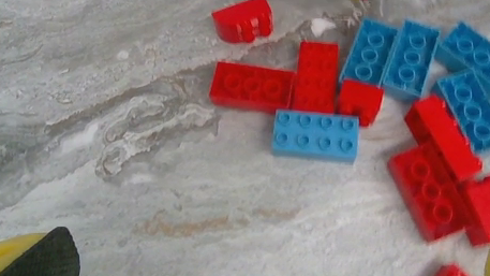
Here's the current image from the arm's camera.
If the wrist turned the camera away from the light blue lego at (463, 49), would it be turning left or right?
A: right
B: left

B

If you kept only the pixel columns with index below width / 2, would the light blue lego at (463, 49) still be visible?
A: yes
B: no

B

